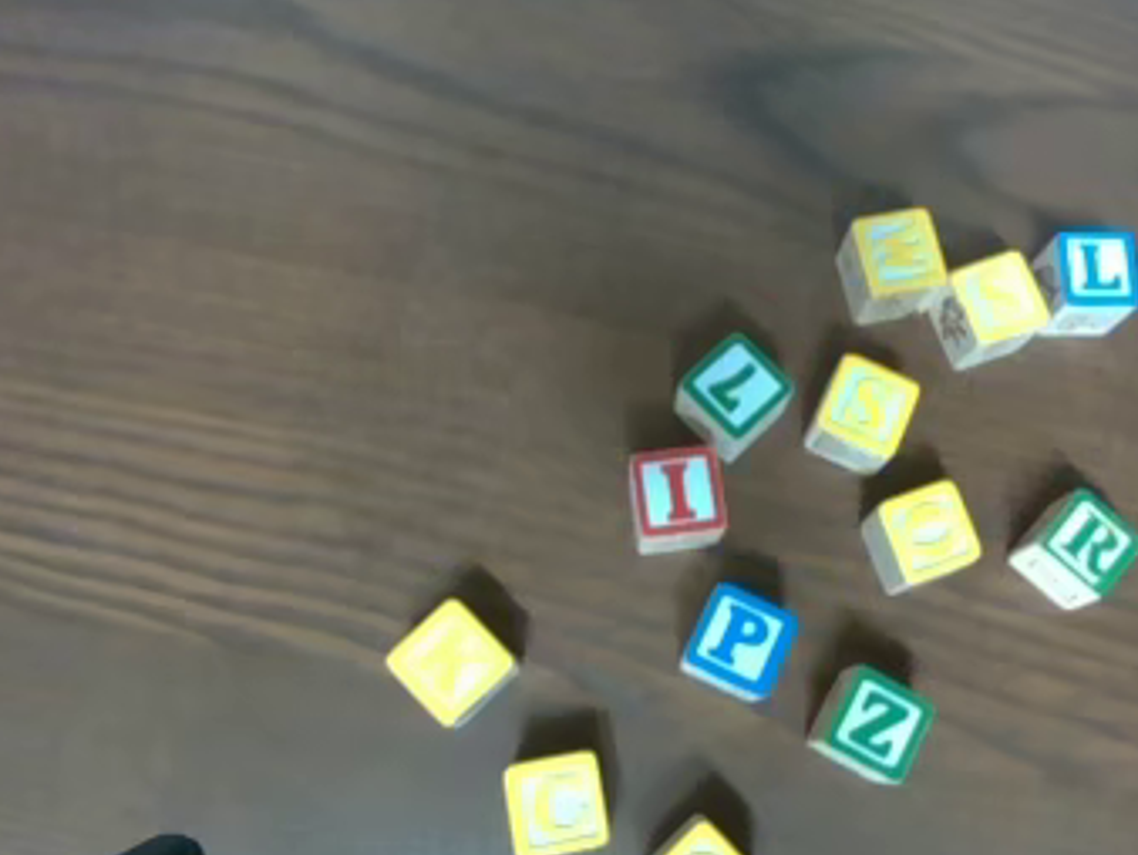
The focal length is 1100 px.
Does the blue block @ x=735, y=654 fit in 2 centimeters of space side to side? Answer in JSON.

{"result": false}

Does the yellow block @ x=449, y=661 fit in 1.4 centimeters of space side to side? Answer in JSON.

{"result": false}

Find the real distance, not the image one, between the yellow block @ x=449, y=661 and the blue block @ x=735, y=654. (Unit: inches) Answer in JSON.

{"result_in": 3.7}

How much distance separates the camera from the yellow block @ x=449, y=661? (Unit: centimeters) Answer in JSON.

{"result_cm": 35.2}

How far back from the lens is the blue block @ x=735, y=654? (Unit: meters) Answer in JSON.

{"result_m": 0.364}

